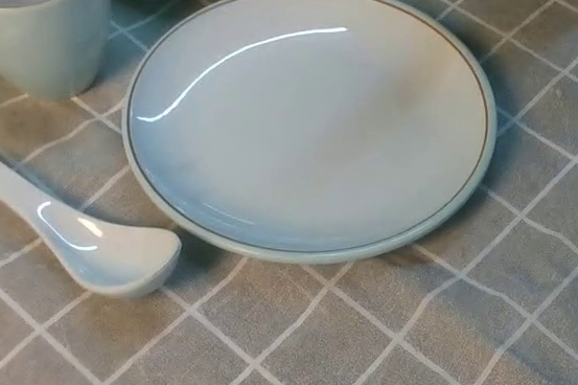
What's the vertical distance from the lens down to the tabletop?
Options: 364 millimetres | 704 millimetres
364 millimetres
